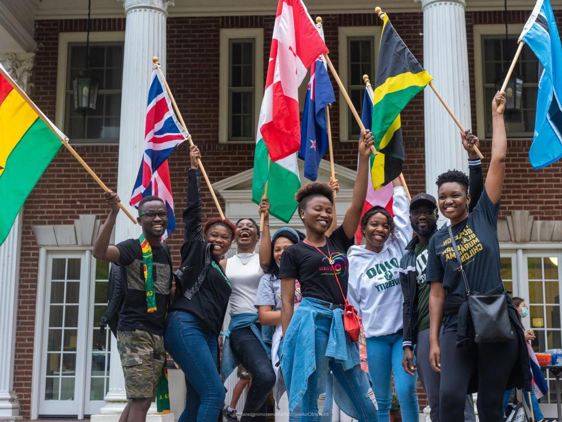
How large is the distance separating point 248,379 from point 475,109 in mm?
5660

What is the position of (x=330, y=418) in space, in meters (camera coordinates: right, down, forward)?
(0.32, 1.37, 5.18)

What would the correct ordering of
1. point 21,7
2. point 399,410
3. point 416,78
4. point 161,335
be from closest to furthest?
point 161,335
point 416,78
point 399,410
point 21,7

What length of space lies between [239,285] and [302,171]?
5.22 meters

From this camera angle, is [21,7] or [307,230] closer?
[307,230]

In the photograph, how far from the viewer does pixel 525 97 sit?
41.4 feet

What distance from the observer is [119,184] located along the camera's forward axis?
9.48 metres

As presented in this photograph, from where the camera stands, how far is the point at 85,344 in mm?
12093

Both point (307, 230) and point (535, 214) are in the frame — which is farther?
point (535, 214)

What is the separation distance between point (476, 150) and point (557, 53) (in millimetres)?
2016

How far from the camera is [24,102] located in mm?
6577

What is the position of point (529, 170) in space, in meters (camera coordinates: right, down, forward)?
(3.87, -0.63, 12.27)

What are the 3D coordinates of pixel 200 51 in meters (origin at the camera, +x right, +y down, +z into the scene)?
(-1.30, -2.57, 12.76)

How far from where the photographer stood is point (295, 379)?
16.7ft

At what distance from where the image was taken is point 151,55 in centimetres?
979

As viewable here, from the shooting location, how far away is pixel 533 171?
12.2m

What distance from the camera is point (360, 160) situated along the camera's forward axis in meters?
5.65

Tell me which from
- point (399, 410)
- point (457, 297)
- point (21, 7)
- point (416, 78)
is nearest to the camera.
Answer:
point (457, 297)

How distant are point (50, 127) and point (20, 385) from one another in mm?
6687

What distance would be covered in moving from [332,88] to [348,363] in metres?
3.37

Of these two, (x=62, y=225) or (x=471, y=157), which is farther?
(x=62, y=225)

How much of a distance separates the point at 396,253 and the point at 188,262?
1687 millimetres

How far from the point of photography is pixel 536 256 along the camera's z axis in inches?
473
